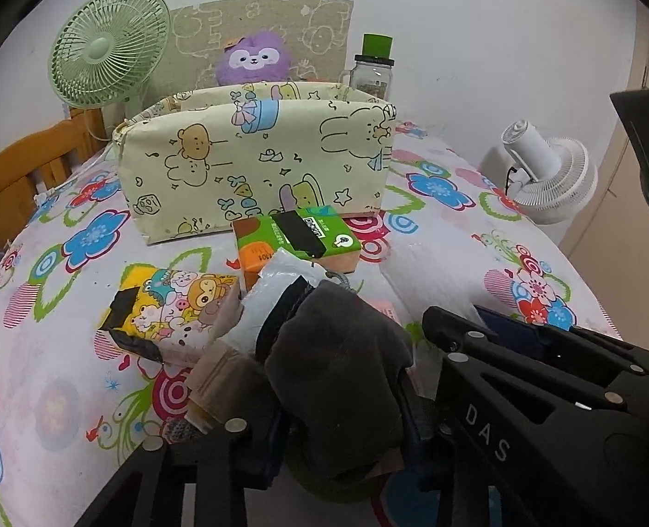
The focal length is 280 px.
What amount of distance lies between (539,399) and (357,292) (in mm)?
127

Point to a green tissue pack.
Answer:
(300,239)

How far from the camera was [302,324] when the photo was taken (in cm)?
8.8

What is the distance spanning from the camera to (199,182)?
0.568 feet

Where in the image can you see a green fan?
(105, 50)

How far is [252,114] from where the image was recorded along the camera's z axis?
0.499 ft

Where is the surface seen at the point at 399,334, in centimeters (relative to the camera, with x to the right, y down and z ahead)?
(2.8, 2.6, 10.1)

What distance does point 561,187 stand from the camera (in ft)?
1.597

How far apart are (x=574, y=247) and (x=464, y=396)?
4.254ft

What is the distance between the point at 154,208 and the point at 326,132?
12.9 centimetres

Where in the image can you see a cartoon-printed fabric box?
(258, 160)

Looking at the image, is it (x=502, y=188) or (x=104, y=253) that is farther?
(x=502, y=188)

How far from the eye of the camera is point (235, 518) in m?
0.040

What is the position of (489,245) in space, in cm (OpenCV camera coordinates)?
(14.8, -2.0, 22.6)

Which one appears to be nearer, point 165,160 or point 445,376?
point 445,376

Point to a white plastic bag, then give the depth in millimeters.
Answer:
[277,280], 120 millimeters

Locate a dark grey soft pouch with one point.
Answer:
(337, 369)

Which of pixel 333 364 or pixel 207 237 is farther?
pixel 207 237

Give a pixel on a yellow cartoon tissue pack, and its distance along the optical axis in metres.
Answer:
[170,309], 0.128 metres

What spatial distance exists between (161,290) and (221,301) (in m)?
0.037

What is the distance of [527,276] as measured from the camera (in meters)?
0.200

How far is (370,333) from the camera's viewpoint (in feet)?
0.298

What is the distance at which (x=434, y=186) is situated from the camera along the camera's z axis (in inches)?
11.92
